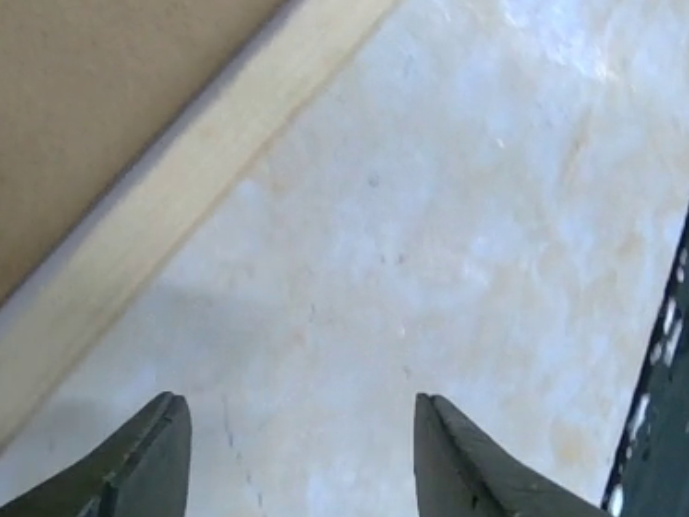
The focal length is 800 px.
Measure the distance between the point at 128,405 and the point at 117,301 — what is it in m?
0.02

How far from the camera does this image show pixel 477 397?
0.23 metres

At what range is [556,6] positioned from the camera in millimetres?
219

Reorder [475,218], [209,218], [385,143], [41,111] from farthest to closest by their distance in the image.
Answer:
1. [475,218]
2. [385,143]
3. [209,218]
4. [41,111]

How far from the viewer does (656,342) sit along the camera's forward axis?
10.96 inches

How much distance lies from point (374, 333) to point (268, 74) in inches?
2.78

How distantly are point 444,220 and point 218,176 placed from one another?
0.07 metres

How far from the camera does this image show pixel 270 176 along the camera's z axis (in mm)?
177

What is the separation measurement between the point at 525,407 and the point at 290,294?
97mm

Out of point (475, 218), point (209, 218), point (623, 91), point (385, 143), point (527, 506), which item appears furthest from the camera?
point (623, 91)

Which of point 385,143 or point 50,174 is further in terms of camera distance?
point 385,143

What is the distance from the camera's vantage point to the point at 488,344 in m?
0.23

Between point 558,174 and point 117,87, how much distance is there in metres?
0.13

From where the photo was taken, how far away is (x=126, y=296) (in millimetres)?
162

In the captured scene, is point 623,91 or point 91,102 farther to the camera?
point 623,91

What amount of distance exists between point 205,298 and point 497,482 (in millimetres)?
90

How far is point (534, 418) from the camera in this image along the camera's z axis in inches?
9.79

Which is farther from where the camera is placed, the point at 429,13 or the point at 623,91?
the point at 623,91

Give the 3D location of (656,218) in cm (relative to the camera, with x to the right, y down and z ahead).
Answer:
(10.1, -1.2, 26.5)

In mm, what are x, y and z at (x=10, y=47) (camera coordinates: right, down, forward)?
(-59, -37, 140)

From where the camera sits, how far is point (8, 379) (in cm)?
15.0

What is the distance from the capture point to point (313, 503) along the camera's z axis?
0.665 ft

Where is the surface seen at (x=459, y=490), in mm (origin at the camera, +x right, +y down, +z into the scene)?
(15, 31, 105)
